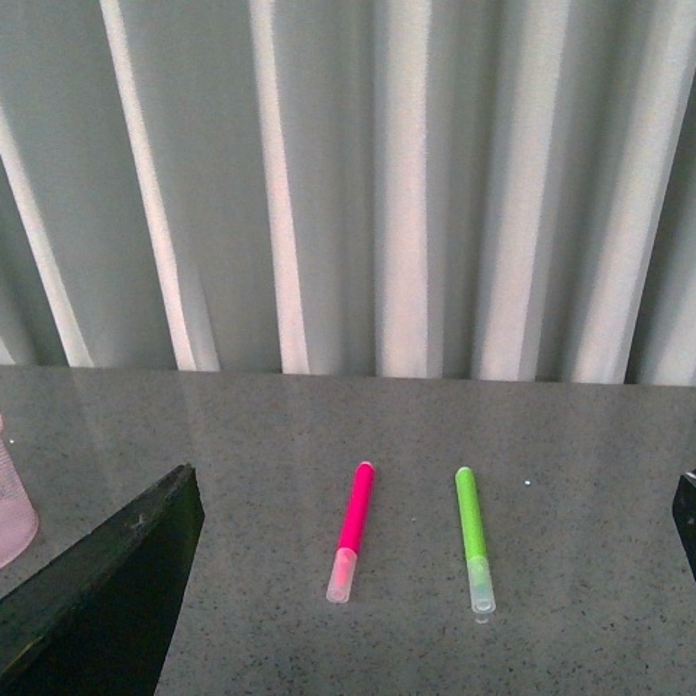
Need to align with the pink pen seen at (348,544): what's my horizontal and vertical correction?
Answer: 3.2 centimeters left / 26.1 centimeters down
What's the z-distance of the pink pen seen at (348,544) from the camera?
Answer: about 42.1 centimeters
